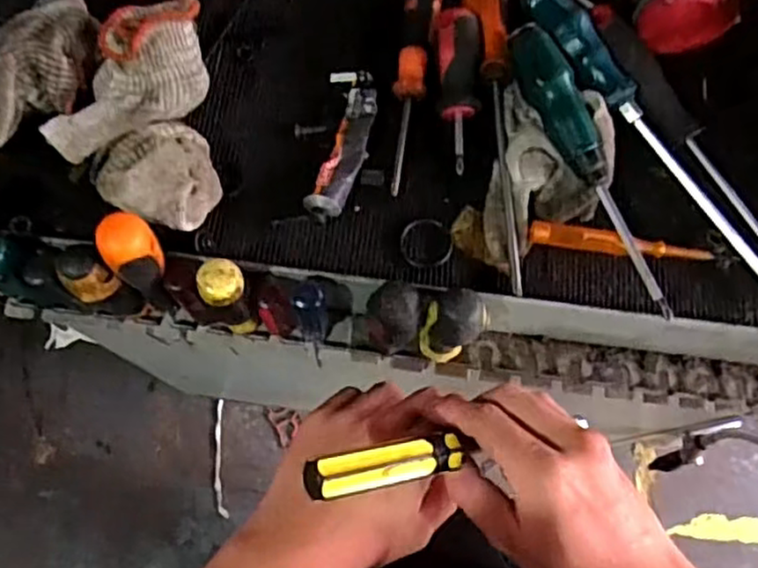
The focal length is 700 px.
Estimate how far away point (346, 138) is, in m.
0.450
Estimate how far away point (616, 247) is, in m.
0.432
